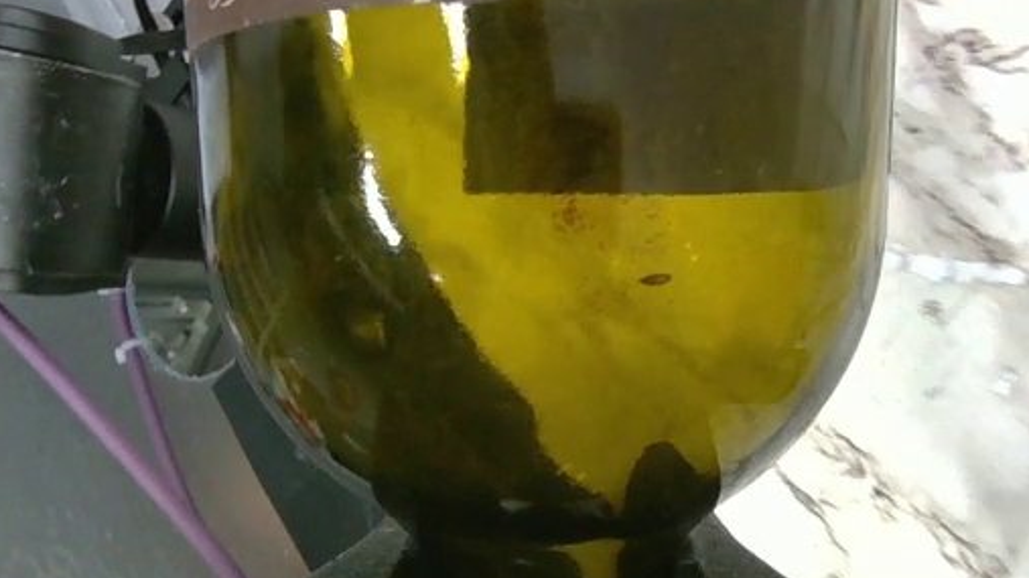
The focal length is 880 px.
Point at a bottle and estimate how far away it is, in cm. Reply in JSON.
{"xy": [546, 78], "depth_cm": 7.9}
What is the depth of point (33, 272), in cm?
27.2
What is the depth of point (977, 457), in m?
0.264
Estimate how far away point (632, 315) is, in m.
0.086
